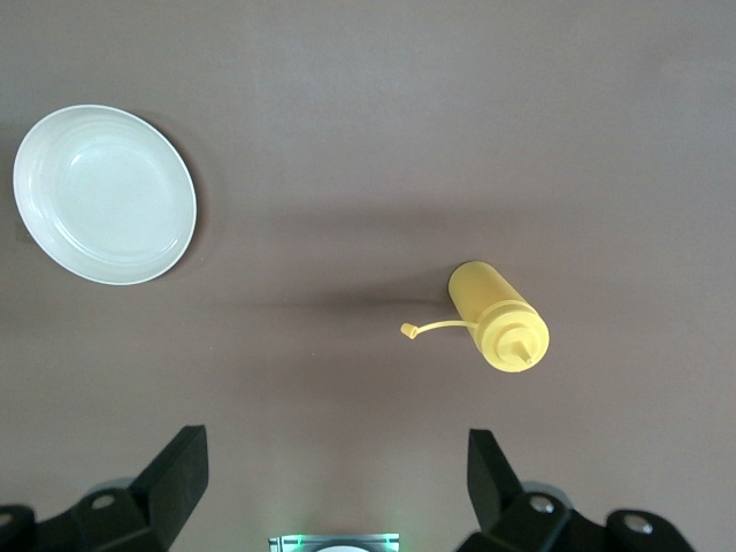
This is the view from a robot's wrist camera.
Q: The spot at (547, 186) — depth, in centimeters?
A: The spot at (547, 186) sits about 51.8 cm away.
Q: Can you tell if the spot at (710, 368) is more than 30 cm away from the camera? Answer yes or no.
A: yes
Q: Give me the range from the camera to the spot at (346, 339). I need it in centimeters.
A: It's 57.2 cm away.
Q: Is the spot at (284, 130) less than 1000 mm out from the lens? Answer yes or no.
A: yes
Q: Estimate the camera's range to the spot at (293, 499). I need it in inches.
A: 25.5 in.
